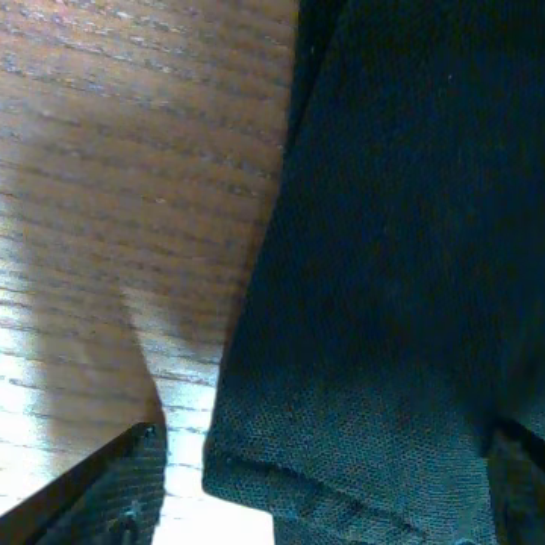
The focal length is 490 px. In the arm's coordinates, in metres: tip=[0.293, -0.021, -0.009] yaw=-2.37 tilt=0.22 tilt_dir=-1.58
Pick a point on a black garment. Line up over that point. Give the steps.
Black garment: pixel (527, 265)
Spot straight below the gripper: (312, 445)
Error right in the image ≈ 0.041 m
Error up in the image ≈ 0.035 m
Image right, in the arm's axes = (cos(yaw), sin(yaw)) = (cos(-2.37), sin(-2.37)) = (-0.717, -0.697)
Image up, in the arm's axes = (-sin(yaw), cos(yaw)) = (0.697, -0.717)
Move = error right × image right + error up × image up = 0.041 × (-0.717, -0.697) + 0.035 × (0.697, -0.717) = (-0.005, -0.054) m
Goal = tip + move = (0.293, -0.021) + (-0.005, -0.054) = (0.288, -0.075) m
Length of the move = √((-0.005)² + (-0.054)²) = 0.054 m
Lined up already (within 0.02 m)? 0.054 ≥ 0.02, so no
